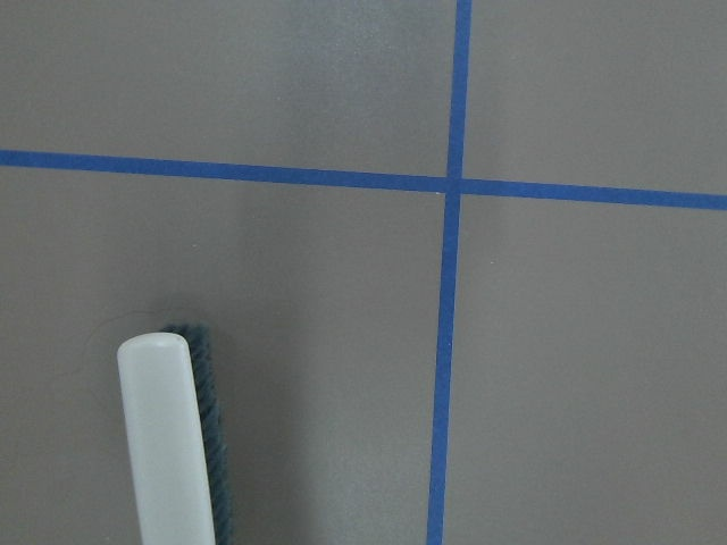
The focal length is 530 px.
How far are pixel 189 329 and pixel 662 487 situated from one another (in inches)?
12.56

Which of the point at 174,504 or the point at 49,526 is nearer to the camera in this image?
the point at 174,504

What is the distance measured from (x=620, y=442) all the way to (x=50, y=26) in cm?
44.8

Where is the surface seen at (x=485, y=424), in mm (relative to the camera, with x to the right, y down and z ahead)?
(77, 98, 334)

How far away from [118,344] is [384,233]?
0.181m

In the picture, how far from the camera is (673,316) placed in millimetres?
339

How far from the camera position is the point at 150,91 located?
0.330 meters

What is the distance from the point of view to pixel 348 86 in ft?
1.097

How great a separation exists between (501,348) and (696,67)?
0.223m

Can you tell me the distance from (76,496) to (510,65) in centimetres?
38.7

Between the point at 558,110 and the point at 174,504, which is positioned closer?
the point at 174,504

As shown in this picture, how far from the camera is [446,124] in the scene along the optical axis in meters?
0.336

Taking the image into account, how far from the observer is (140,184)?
1.080 feet

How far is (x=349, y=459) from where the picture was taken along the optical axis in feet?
1.086

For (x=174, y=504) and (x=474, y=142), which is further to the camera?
(x=474, y=142)

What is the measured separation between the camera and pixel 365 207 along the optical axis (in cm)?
33.4

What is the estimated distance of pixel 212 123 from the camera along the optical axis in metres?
0.331

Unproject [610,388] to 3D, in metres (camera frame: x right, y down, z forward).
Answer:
(0.158, 0.076, 0.337)

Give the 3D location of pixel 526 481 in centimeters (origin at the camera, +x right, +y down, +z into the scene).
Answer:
(10.3, 13.5, 33.4)

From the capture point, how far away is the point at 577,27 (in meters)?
0.339

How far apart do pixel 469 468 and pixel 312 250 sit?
170 mm
